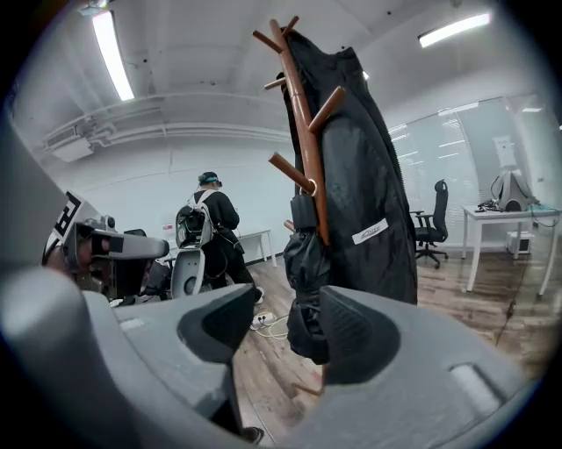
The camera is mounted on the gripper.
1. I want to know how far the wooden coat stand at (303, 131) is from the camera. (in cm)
21.6 cm
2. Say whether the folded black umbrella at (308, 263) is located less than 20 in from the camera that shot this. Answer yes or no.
yes
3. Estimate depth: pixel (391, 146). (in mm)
175 mm
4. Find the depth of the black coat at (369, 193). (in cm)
17.6 cm
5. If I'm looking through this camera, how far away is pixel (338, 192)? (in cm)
19.5 cm
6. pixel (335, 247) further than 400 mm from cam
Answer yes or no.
no
